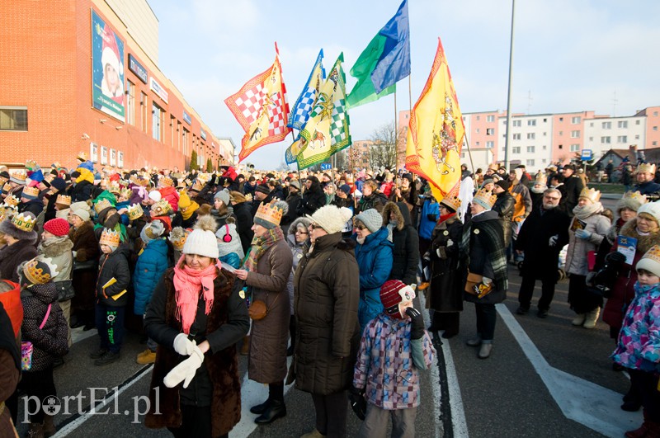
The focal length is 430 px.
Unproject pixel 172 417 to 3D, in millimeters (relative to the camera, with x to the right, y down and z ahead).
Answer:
(-1072, 1357, 2900)

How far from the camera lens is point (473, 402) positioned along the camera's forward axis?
13.8ft

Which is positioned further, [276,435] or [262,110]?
[262,110]

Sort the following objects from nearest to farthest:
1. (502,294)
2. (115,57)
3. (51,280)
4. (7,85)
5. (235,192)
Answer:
(51,280) → (502,294) → (235,192) → (7,85) → (115,57)

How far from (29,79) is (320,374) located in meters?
28.3

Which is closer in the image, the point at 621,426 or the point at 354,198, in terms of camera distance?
the point at 621,426

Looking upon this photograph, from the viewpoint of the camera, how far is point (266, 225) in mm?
4258

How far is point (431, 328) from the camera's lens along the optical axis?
20.6ft

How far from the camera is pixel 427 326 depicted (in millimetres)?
6387

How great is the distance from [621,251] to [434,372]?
253 cm

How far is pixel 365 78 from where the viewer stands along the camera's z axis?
28.7 ft

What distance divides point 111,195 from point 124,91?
2716 cm

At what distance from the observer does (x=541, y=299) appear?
6.78m

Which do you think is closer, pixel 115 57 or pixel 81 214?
pixel 81 214

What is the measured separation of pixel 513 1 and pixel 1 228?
1572cm

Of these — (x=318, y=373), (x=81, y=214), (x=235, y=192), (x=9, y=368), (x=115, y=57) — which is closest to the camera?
(x=9, y=368)

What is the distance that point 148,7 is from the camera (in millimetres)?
51281

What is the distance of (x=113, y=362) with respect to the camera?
530cm

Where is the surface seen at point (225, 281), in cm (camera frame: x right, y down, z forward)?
(-76, 46, 310)

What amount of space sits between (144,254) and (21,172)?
9998 mm

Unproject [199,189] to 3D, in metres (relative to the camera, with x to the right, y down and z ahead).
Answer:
(-3.55, -0.81, 11.53)

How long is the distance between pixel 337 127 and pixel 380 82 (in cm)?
129

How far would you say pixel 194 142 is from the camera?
211 ft
